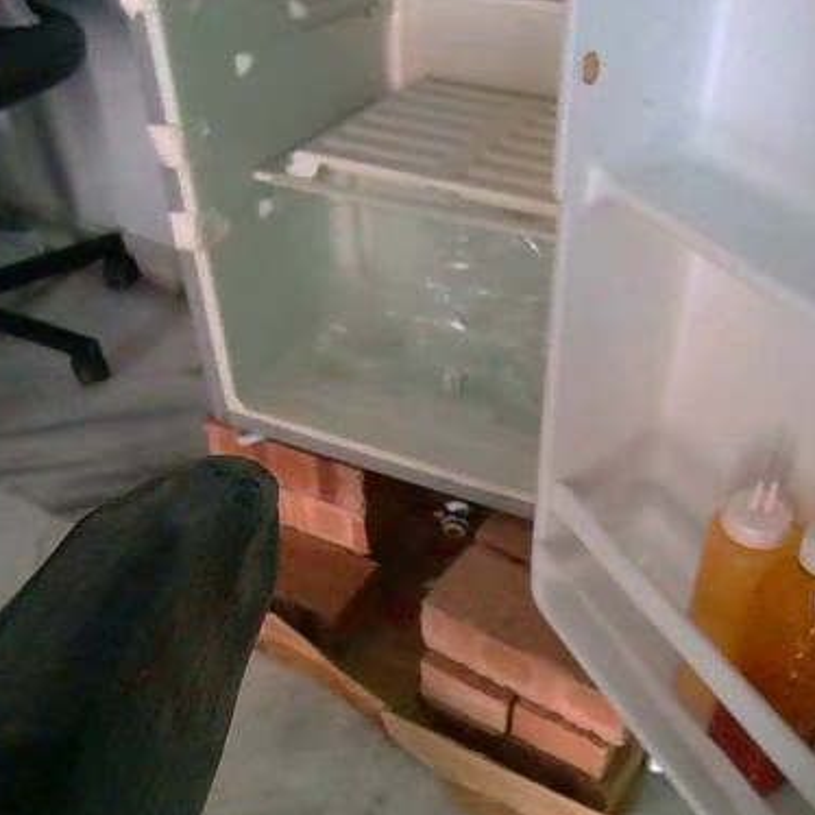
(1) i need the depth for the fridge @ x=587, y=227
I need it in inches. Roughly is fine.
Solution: 19 inches
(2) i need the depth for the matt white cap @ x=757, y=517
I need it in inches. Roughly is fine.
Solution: 20 inches
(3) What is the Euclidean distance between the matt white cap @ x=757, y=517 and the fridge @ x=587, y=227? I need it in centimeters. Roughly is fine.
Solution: 19 centimeters
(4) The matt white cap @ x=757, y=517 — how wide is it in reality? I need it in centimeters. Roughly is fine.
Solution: 4 centimeters
